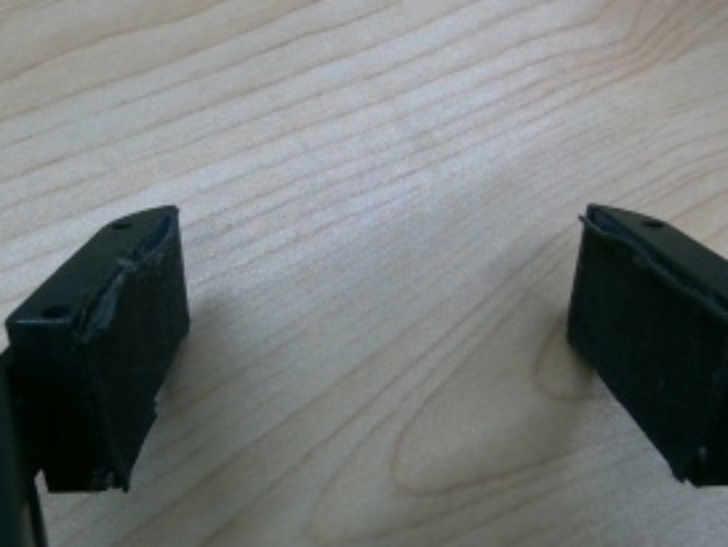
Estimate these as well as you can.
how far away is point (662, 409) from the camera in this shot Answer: Approx. 7.0 centimetres.
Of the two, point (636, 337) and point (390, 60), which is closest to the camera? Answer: Point (636, 337).
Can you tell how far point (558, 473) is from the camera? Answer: Approx. 9.5 centimetres.
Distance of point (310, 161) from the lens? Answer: Approx. 11.8 centimetres.
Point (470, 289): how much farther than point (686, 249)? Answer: Approx. 3.6 centimetres.
